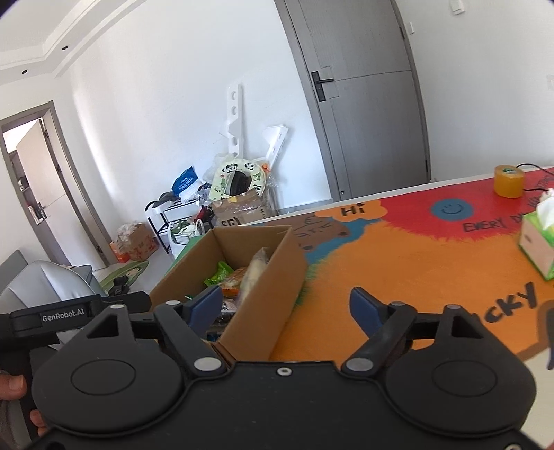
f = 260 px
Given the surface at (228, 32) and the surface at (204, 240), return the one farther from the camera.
surface at (228, 32)

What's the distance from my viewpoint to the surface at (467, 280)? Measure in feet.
1.0

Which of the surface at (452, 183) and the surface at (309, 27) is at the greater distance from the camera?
surface at (309, 27)

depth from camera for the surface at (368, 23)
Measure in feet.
4.4

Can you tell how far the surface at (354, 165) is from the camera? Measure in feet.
6.3

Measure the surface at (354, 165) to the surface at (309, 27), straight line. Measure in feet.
3.7

